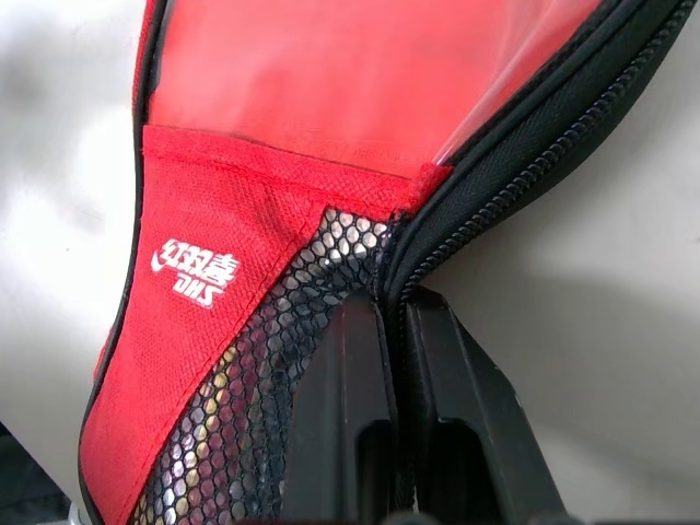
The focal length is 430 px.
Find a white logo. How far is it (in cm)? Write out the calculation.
Position in the image: (205, 272)
Edge pixels: (179, 293), (201, 250)
Size in pixels = √((201 − 179)² + (293 − 250)²) = 48 px
Actual size ≈ 1.5 cm
Depth = focal length × actual size / size in pixels = 430 × 1.5 / 48 = 13.4 cm
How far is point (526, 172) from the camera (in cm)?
7.4
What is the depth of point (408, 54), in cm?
10.0
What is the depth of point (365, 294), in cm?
8.5
